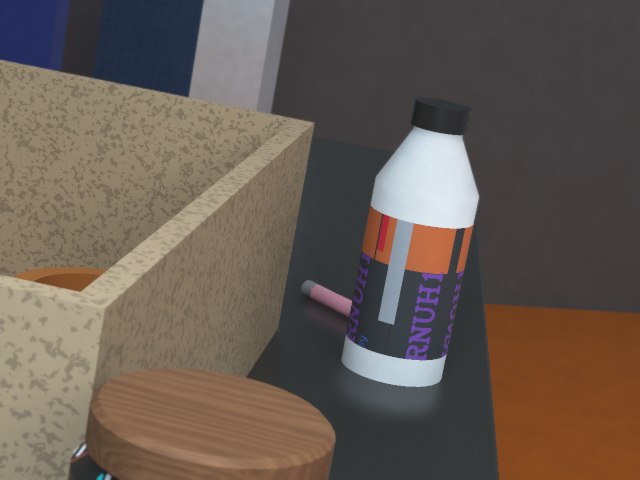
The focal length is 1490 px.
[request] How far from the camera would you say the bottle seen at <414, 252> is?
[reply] Depth: 772 millimeters.
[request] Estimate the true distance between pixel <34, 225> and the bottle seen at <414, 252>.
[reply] I get 223 millimeters.
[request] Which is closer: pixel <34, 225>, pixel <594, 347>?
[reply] Going with pixel <34, 225>.
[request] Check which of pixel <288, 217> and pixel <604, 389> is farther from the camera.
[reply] Pixel <604, 389> is farther.
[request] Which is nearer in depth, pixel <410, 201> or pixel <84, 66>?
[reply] Pixel <410, 201>, it seems.
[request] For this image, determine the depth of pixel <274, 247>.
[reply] Estimated at 765 millimeters.
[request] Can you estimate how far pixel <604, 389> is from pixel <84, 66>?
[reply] I get 1250 millimeters.
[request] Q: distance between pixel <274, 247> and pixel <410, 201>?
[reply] Straight line: 74 millimeters.
